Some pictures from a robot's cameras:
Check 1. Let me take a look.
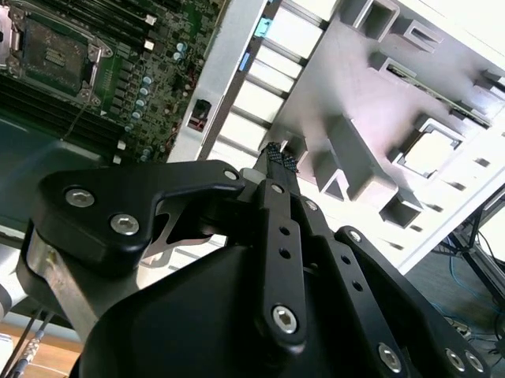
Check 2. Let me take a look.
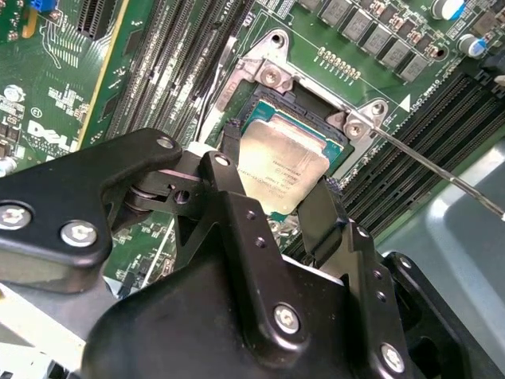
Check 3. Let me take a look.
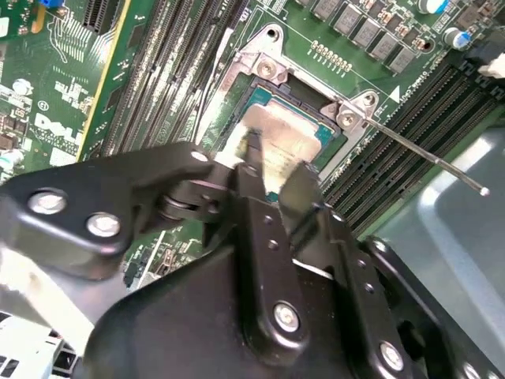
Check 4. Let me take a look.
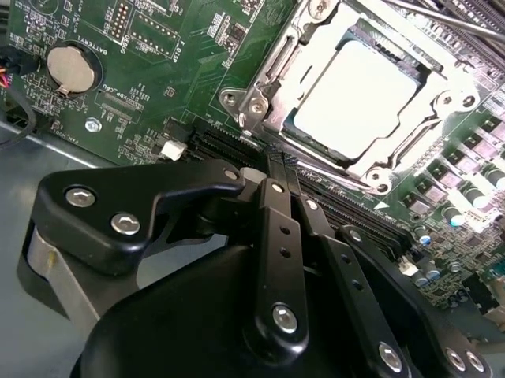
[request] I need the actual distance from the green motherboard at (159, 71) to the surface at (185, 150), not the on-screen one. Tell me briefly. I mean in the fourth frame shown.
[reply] Looks like 1.5 inches.
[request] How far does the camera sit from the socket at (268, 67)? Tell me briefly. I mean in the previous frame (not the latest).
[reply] Roughly 5.5 inches.
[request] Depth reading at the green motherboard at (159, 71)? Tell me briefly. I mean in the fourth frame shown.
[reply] Around 5.5 inches.
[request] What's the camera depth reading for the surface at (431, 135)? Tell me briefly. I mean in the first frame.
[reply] Close to 13.6 inches.
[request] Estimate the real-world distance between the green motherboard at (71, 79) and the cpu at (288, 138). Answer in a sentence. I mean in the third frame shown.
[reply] I'd say 4.3 inches.
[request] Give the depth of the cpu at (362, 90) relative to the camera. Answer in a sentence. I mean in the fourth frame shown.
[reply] The camera is 5.2 inches from the cpu at (362, 90).
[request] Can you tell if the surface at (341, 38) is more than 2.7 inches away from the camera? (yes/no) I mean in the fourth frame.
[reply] Yes
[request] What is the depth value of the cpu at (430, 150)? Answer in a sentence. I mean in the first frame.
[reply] That's 14.0 inches.
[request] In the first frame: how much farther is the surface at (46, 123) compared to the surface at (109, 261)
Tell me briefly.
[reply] Approximately 11.0 inches.
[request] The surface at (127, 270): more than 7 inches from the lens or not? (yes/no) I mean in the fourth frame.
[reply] No
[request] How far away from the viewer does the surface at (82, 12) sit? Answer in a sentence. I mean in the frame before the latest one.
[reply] It's about 5.3 inches away.
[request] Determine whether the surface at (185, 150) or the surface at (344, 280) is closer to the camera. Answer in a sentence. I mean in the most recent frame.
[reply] The surface at (344, 280) is closer.
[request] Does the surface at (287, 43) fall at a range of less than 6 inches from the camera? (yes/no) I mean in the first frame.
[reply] No
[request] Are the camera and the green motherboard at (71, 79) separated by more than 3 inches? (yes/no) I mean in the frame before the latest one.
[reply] Yes
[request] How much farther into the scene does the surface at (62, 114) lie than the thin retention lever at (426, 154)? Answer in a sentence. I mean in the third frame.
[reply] I'd say 1.9 inches.
